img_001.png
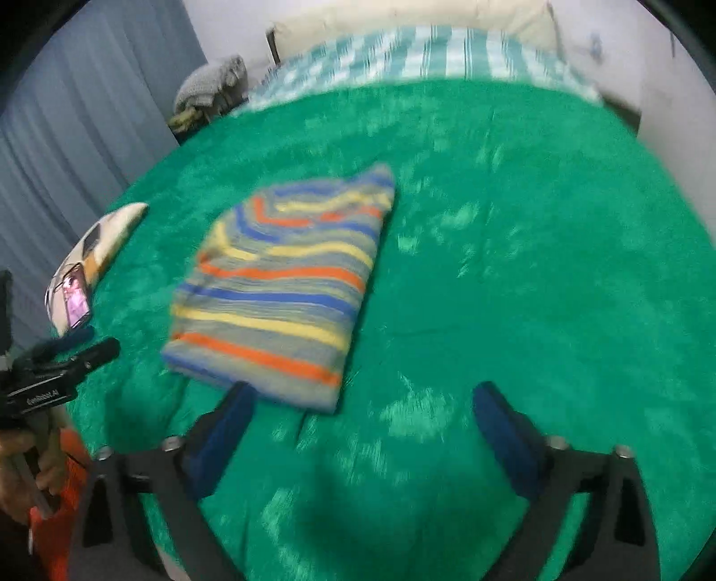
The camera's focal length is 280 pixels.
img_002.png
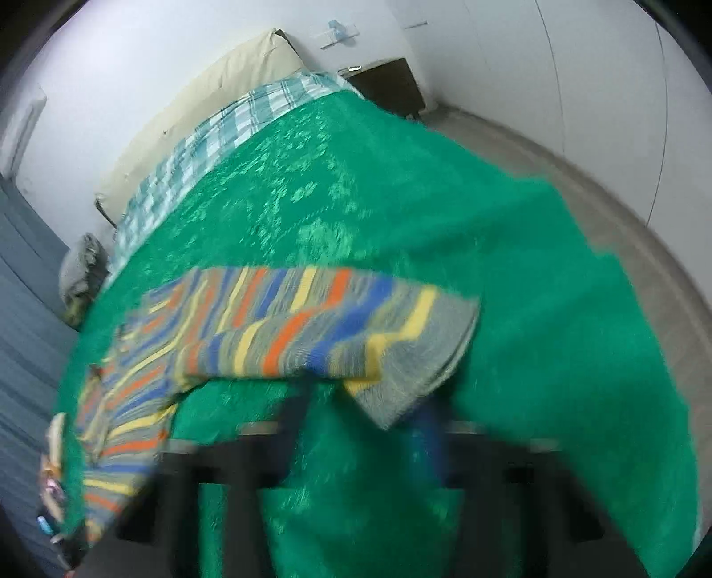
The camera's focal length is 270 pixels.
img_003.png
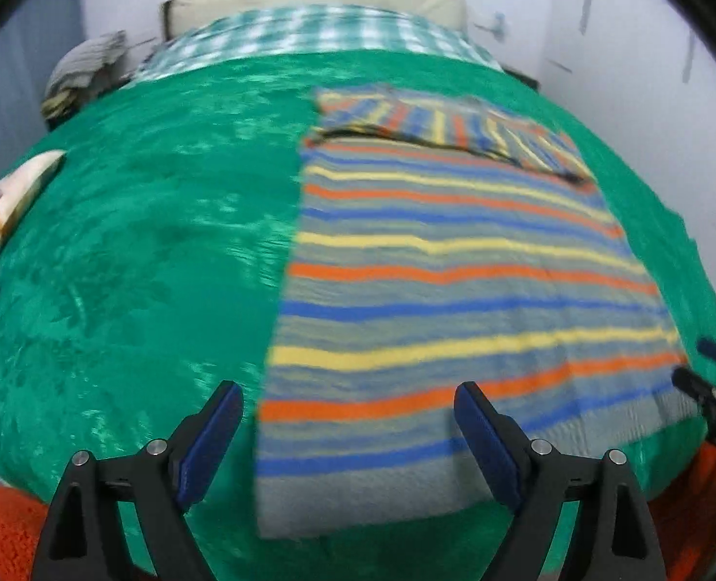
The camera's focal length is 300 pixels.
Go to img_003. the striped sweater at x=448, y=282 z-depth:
185 mm
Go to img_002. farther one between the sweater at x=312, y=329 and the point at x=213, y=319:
The point at x=213, y=319
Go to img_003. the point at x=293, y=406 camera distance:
137 mm
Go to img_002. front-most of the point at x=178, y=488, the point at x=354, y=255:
The point at x=178, y=488
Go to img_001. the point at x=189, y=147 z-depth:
783 mm
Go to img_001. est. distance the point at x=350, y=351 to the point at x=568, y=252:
200 mm
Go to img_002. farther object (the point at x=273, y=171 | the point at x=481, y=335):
The point at x=273, y=171
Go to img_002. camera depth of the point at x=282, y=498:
114 mm
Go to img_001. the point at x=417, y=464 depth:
136 mm
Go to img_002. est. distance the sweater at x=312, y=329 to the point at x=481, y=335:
89 mm
